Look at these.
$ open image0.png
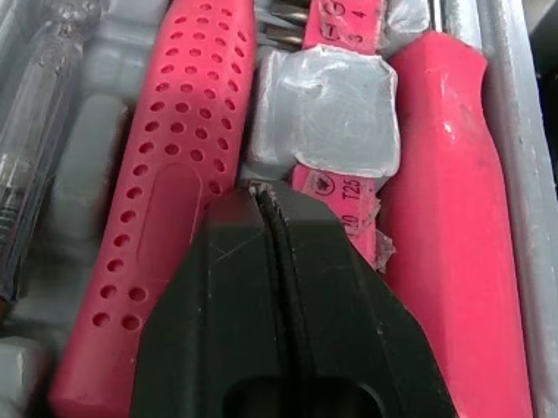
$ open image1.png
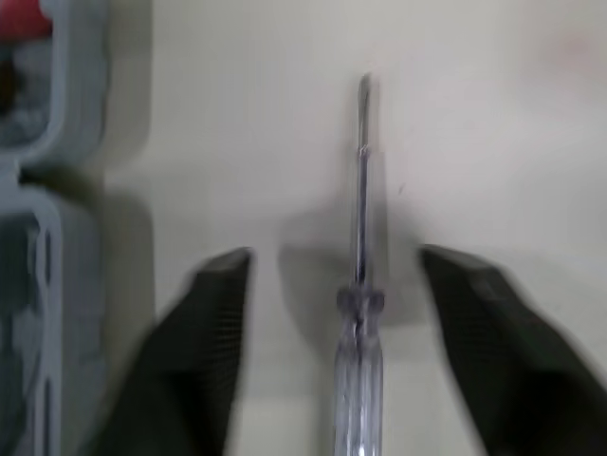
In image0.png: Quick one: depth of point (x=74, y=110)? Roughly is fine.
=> Along the camera's viewing axis, point (x=74, y=110) is 4 inches out.
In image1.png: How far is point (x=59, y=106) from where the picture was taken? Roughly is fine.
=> Point (x=59, y=106) sits 4 inches from the camera.
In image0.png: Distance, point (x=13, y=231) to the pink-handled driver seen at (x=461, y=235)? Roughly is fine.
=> In the real scene, point (x=13, y=231) and the pink-handled driver seen at (x=461, y=235) are separated by 3 inches, point to point.
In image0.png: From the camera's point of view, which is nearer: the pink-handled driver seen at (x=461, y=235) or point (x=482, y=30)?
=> Of the pink-handled driver seen at (x=461, y=235) and point (x=482, y=30), the one in front from the camera's view is the pink-handled driver seen at (x=461, y=235).
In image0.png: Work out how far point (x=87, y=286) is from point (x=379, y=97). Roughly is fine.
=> Measured in 3D, the distance from point (x=87, y=286) to point (x=379, y=97) is 3 inches.
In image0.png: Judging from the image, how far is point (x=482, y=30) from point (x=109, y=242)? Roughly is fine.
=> Measured in 3D, the distance from point (x=482, y=30) to point (x=109, y=242) is 4 inches.
